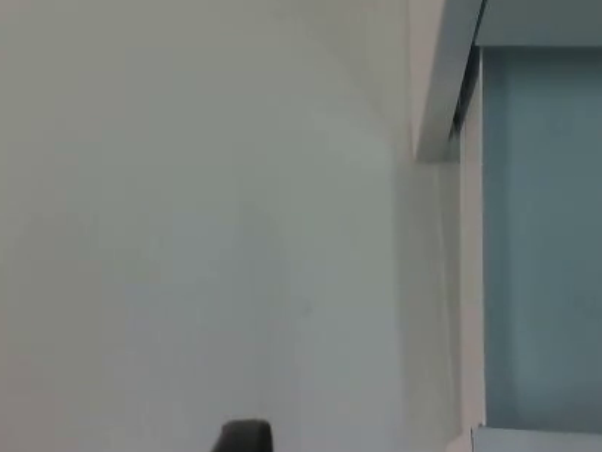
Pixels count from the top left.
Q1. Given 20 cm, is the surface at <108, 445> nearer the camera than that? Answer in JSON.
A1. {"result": false}

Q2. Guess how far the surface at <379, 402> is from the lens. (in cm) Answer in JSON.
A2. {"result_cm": 42.7}

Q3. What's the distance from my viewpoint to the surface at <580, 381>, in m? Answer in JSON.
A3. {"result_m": 0.428}

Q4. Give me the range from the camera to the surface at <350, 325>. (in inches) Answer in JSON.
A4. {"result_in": 17.5}

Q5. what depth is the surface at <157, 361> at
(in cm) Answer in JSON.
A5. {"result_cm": 43.8}

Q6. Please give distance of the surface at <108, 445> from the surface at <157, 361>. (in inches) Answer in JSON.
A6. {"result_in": 1.8}

